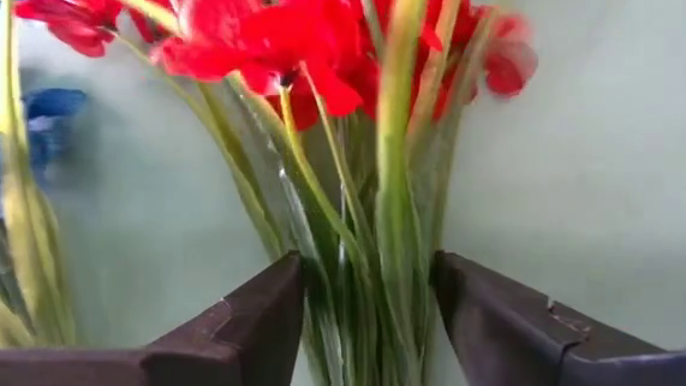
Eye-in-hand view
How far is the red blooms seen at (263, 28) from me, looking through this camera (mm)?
81
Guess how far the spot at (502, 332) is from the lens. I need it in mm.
72
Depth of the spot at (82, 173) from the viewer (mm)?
134
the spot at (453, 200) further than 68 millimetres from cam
Yep.
